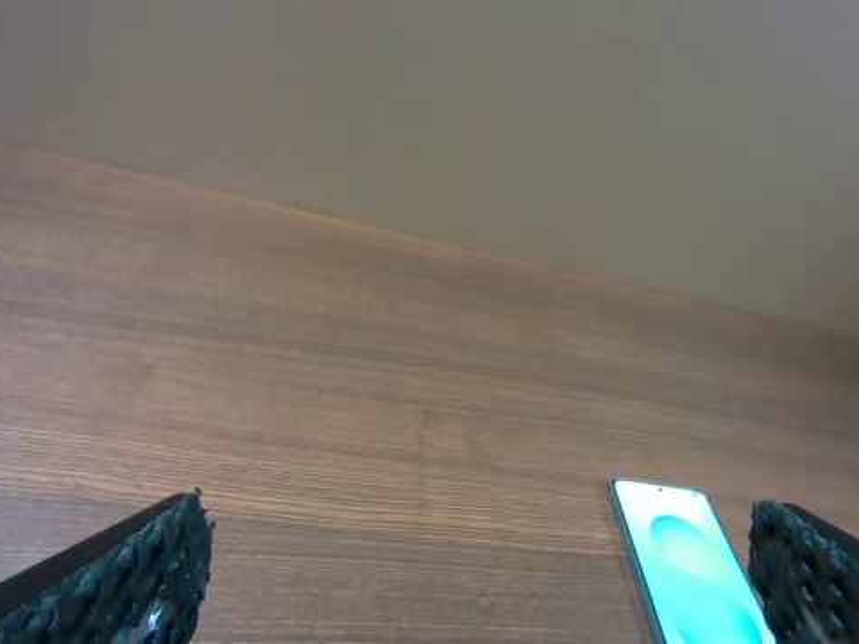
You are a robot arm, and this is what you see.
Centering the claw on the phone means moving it 11cm right and 20cm down.
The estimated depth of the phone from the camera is 31cm.
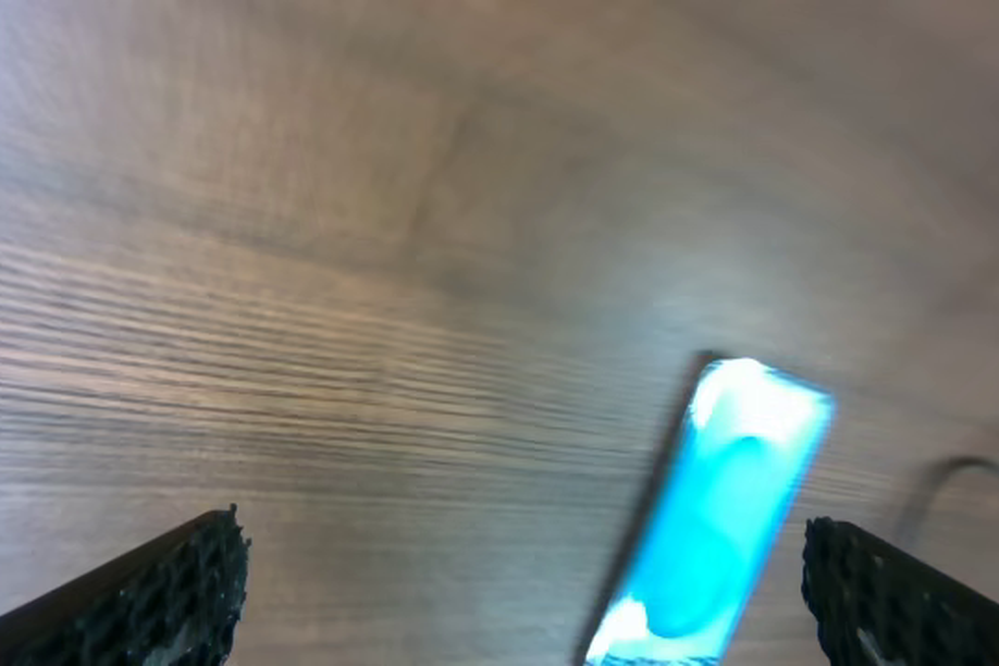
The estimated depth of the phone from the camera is 24cm.
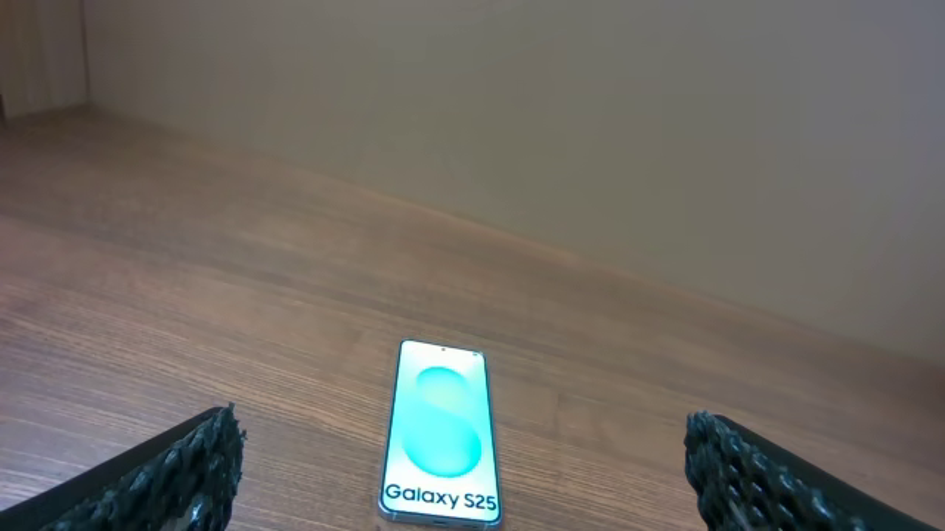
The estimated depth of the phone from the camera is 29cm.
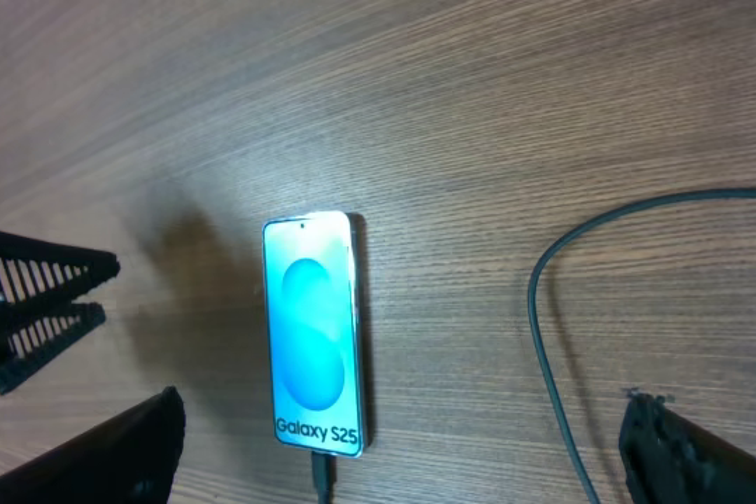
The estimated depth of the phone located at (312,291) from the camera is 28cm.
